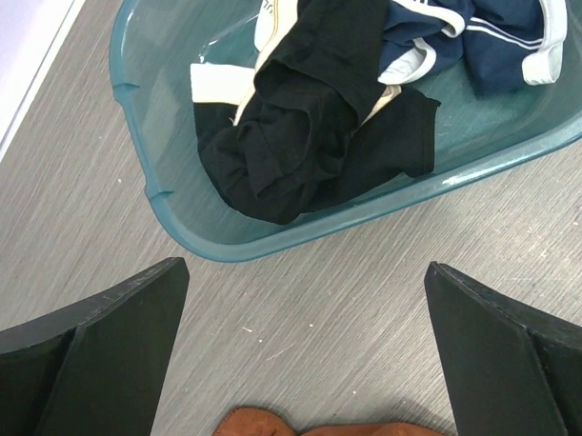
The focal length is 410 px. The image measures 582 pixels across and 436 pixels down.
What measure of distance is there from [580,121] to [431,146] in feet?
0.289

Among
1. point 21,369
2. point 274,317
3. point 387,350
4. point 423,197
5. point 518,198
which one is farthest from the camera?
point 274,317

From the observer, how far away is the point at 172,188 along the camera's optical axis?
353 millimetres

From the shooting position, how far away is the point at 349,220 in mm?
290

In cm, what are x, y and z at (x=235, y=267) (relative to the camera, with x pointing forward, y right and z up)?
(41.4, -5.5, -5.0)

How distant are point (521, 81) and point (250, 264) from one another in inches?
11.01

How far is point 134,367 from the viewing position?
0.351ft

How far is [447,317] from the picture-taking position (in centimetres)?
12.2

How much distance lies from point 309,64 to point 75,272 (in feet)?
1.211

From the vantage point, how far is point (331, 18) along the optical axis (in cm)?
30.0

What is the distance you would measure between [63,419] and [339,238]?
314mm

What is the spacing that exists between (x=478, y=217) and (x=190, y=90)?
0.300 m

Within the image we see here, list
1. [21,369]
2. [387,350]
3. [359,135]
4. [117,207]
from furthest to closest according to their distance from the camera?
[117,207] > [387,350] > [359,135] > [21,369]

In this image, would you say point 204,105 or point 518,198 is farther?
point 204,105

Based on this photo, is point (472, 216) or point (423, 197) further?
point (472, 216)

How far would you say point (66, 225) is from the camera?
48.5cm

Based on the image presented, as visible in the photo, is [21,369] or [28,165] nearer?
[21,369]

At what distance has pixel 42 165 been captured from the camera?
49.5 cm

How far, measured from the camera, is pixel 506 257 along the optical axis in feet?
1.087

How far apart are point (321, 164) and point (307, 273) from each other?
12.3 centimetres

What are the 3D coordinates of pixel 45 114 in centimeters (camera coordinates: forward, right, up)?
(49.0, -28.6, 12.0)

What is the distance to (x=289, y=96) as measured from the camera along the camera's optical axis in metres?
0.277

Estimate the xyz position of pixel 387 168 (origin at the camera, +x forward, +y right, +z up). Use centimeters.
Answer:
(29.5, 7.0, 3.6)
